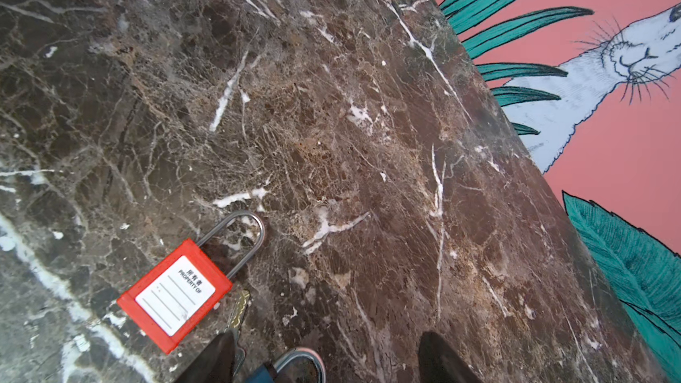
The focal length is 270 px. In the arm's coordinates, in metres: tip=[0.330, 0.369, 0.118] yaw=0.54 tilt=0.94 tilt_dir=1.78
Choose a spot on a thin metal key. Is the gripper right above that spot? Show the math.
Thin metal key: at (241, 306)
Spot straight below the gripper: (260, 331)
Error right in the image ≈ -0.014 m
Error up in the image ≈ 0.014 m
Image right, in the arm's axes = (cos(yaw), sin(yaw)) = (cos(0.54), sin(0.54)) = (0.858, 0.514)
Image up, in the arm's axes = (-sin(yaw), cos(yaw)) = (-0.514, 0.858)
Move = error right * image right + error up * image up = -0.014 * (0.858, 0.514) + 0.014 * (-0.514, 0.858) = (-0.019, 0.005) m
Goal = tip + move = (0.330, 0.369) + (-0.019, 0.005) = (0.311, 0.374) m
Distance to move = sqrt((-0.019)^2 + 0.005^2) = 0.01965 m
Lined up (within 0.02 m)? 0.01965 < 0.02, so yes
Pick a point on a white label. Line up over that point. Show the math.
White label: at (181, 289)
Spot straight below the gripper: (260, 331)
Error right in the image ≈ -0.050 m
Error up in the image ≈ 0.022 m
Image right, in the arm's axes = (cos(yaw), sin(yaw)) = (cos(0.54), sin(0.54)) = (0.858, 0.514)
Image up, in the arm's axes = (-sin(yaw), cos(yaw)) = (-0.514, 0.858)
Move = error right * image right + error up * image up = -0.050 * (0.858, 0.514) + 0.022 * (-0.514, 0.858) = (-0.054, -0.007) m
Goal = tip + move = (0.330, 0.369) + (-0.054, -0.007) = (0.276, 0.362) m
Distance to move = sqrt((-0.054)^2 + (-0.007)^2) = 0.054 m
Lined up before moving (within 0.02 m)? 0.054 >= 0.02, so no
